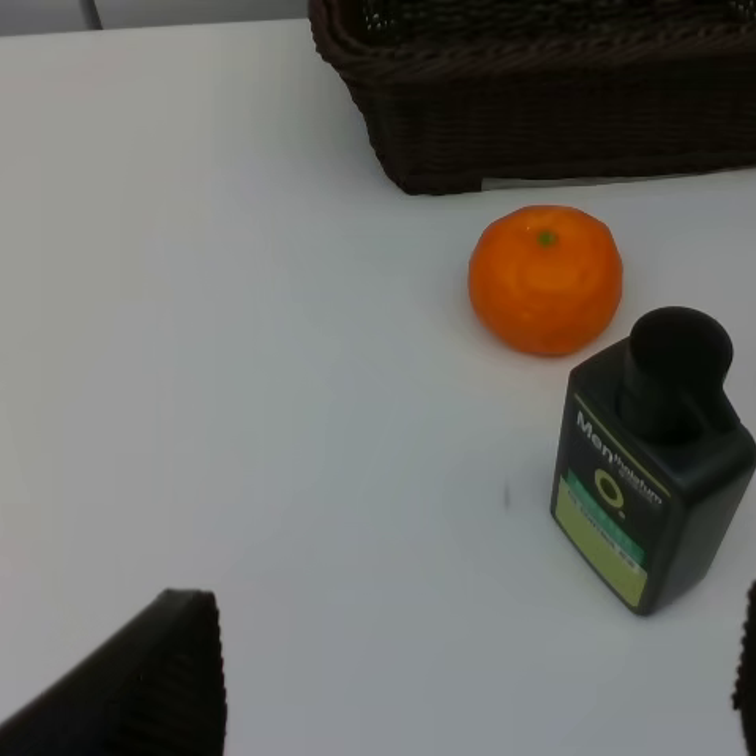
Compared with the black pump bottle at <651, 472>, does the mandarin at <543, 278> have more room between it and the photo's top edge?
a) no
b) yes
a
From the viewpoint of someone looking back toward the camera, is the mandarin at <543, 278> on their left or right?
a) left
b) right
a
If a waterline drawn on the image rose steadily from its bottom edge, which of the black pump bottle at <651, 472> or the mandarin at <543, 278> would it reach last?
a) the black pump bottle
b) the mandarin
b
